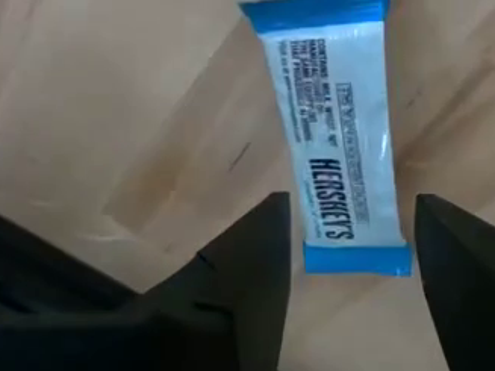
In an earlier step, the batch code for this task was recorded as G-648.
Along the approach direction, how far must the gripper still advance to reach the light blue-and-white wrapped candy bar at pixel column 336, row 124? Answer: about 0.7 inches
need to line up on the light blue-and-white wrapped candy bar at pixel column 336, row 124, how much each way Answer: 0.1 inches left, 0.6 inches up
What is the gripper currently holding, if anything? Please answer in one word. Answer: Nothing
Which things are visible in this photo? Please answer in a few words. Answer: Wrapped Hershey's bar, dark gripper fingers, wooden surface
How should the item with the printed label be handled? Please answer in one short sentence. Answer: Grip it gently by its sides to avoid crushing it or tearing the wrapper.
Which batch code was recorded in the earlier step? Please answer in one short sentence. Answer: The recorded batch code was G-648.
